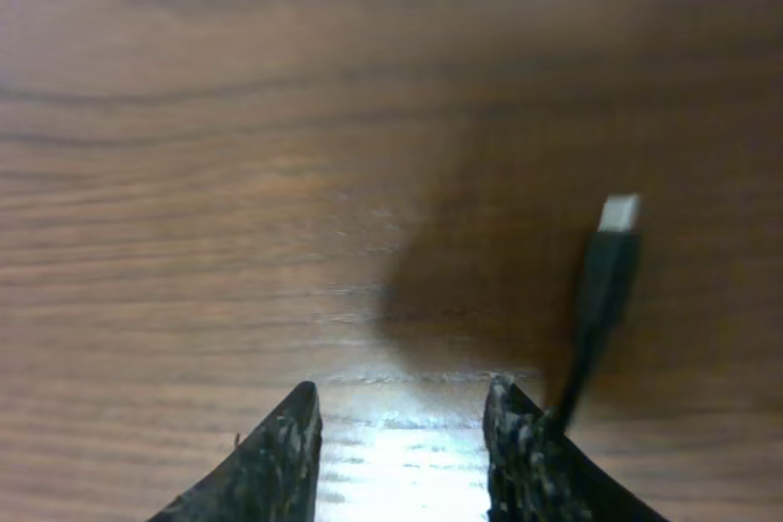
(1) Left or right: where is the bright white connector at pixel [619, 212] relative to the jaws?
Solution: In the photo, the bright white connector at pixel [619, 212] is found to the right of the gripper.
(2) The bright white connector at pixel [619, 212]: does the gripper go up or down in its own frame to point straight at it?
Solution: In gripper coordinates, pointing straight at the bright white connector at pixel [619, 212] requires the gripper to move up.
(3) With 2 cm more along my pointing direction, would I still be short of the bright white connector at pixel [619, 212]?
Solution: Yes
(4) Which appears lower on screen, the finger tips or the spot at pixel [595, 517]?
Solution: In the photo, the spot at pixel [595, 517] appears lower than the finger tips.
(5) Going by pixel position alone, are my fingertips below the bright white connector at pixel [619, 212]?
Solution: Yes.
